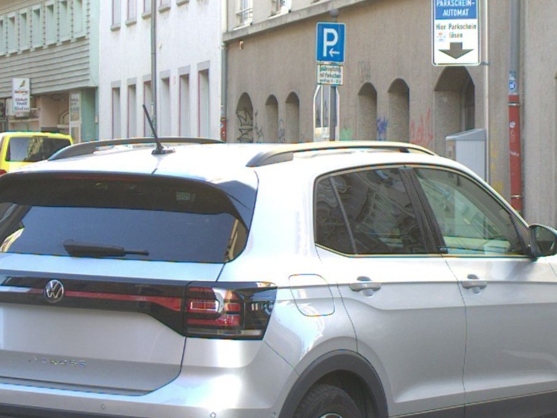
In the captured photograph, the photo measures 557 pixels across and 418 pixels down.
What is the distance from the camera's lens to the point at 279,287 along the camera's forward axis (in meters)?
7.89

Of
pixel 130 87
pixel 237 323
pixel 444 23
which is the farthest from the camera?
pixel 130 87

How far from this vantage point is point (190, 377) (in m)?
7.73

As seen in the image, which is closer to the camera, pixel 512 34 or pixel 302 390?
pixel 302 390

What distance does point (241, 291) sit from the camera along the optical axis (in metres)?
7.77

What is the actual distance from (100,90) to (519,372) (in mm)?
47169

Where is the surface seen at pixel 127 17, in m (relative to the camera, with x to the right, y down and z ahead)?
(-3.78, -4.75, 53.07)

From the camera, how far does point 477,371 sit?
29.4ft

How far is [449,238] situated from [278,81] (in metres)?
27.3

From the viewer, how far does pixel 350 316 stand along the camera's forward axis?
26.8ft

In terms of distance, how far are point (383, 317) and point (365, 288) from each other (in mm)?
148

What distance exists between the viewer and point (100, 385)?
792 centimetres

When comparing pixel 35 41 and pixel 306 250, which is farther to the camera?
pixel 35 41

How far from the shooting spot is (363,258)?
8428 mm

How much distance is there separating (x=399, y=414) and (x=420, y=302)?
0.48 metres

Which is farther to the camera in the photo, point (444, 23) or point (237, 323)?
point (444, 23)

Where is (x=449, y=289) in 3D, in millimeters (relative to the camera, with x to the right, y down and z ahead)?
(706, 333, 8806)

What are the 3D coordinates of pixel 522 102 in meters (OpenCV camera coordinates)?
(2.54, -1.09, 22.12)

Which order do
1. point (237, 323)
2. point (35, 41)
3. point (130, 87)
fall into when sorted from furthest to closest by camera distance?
1. point (35, 41)
2. point (130, 87)
3. point (237, 323)

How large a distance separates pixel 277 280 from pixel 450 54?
14.4m

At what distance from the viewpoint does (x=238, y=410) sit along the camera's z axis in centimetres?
761

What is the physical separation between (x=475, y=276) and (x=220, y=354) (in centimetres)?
167

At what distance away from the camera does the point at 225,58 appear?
41.1 meters
